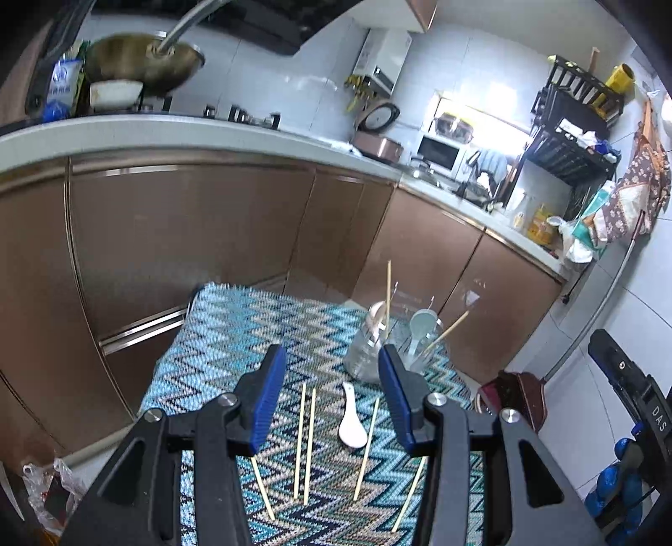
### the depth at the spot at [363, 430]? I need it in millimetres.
about 344 millimeters

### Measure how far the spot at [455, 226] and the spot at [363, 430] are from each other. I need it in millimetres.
about 944 millimeters

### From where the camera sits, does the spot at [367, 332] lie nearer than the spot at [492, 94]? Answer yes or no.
yes

